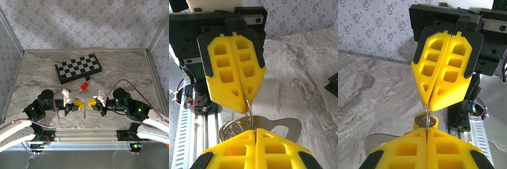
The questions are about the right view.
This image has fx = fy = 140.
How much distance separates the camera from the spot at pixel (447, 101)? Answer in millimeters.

The depth is 112 mm.

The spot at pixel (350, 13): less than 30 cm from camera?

No.

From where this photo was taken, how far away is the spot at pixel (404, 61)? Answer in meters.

It's roughly 0.781 m from the lens.

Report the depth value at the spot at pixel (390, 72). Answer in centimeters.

Roughly 62.1 cm.

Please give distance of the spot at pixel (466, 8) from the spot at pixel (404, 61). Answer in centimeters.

Somewhere around 66.3 cm.

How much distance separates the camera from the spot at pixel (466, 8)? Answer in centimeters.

Its depth is about 13.6 cm.

